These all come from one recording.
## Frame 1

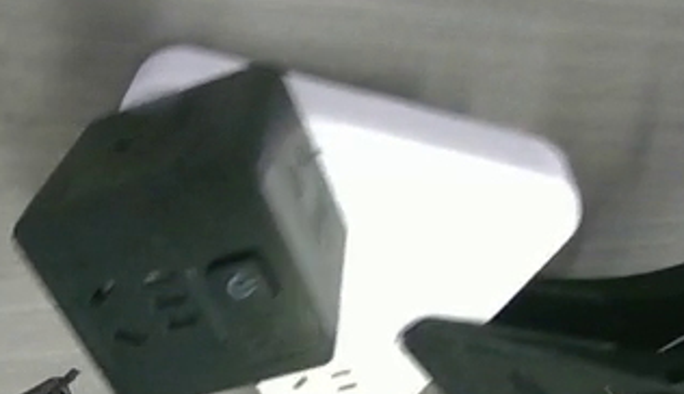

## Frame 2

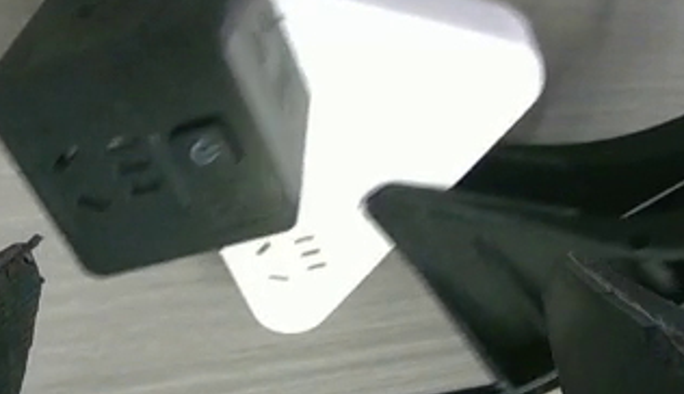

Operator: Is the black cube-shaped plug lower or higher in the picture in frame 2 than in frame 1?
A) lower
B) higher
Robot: B
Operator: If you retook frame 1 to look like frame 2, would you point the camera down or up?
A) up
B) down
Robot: B
